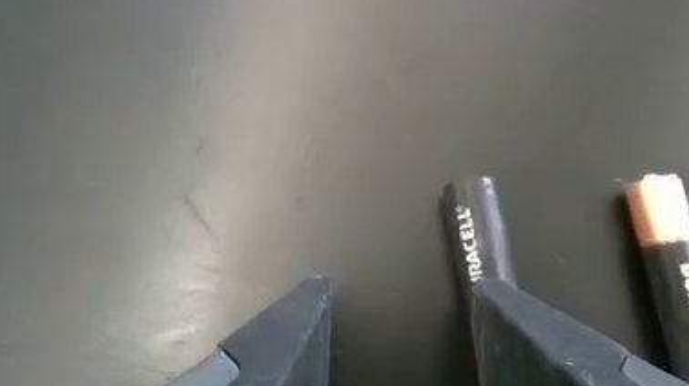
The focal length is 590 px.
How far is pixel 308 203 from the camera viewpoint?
13.2 centimetres

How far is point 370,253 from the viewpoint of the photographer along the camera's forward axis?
0.422 ft

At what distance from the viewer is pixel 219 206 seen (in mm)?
132

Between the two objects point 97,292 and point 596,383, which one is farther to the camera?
point 97,292

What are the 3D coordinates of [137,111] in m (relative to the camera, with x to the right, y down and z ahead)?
(-0.048, -0.019, 0.138)

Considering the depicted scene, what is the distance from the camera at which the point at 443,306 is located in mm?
126

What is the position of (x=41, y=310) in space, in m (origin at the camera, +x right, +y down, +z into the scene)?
(-0.065, 0.025, 0.126)

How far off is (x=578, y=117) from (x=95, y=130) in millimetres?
112

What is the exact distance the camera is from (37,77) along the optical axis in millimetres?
140

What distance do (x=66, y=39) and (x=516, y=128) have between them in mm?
109

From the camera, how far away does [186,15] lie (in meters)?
0.14

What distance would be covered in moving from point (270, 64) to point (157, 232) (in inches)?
1.84

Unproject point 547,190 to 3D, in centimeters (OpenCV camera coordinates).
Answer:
(4.6, -0.1, 13.2)

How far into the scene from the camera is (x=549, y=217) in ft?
0.43

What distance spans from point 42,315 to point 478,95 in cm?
10.9

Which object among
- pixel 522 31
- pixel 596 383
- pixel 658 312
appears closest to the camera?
pixel 596 383

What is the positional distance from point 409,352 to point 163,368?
52 millimetres

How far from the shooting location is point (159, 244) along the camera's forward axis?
12.9cm

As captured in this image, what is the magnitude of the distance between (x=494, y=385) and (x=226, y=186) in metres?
0.07

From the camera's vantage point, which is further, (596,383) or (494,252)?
(494,252)

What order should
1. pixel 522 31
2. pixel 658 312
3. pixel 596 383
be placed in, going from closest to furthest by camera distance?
1. pixel 596 383
2. pixel 658 312
3. pixel 522 31

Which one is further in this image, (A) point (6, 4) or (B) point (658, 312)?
(A) point (6, 4)

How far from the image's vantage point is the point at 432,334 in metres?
0.12
